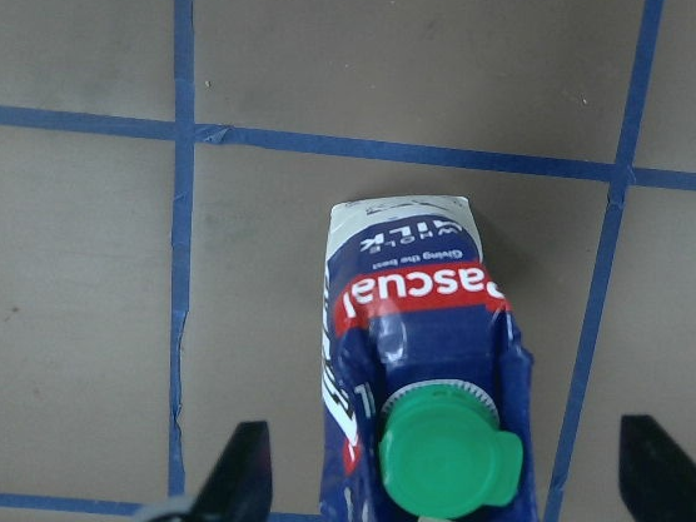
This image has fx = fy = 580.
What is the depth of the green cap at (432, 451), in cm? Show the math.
Real size ≈ 3.5 cm
Opposite edges: (379, 451), (522, 451)
Apparent size = 522 - 379 = 143 px
Distance = focal length * real size / apparent size = 580 * 3.5 / 143 = 14.2 cm
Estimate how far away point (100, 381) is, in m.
0.339
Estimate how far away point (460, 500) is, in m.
0.141
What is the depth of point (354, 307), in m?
0.156
